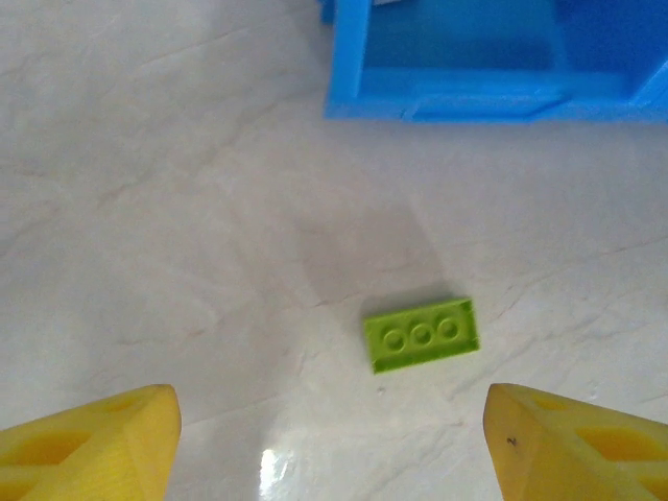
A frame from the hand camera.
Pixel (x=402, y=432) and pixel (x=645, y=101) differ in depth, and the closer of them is pixel (x=645, y=101).
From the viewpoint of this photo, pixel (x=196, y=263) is 0.229 meters away.
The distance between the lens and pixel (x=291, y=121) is 0.231 meters.
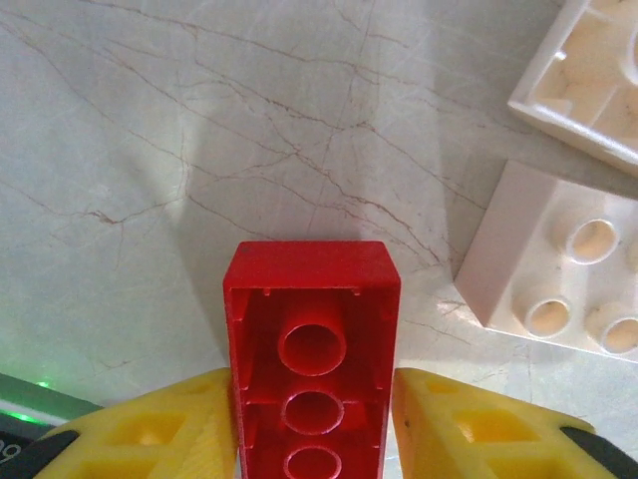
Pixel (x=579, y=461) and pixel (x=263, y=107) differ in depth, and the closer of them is pixel (x=579, y=461).
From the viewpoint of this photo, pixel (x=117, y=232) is 0.088 meters away.
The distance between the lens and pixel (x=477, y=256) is 0.087 meters.
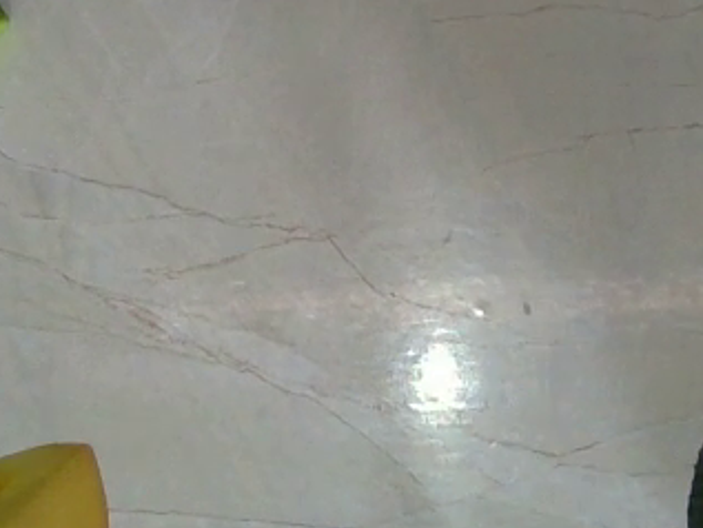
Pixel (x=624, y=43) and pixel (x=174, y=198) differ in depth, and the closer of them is pixel (x=624, y=43).
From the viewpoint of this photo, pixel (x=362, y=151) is 0.162 meters away.
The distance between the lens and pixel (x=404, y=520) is 0.194 meters.
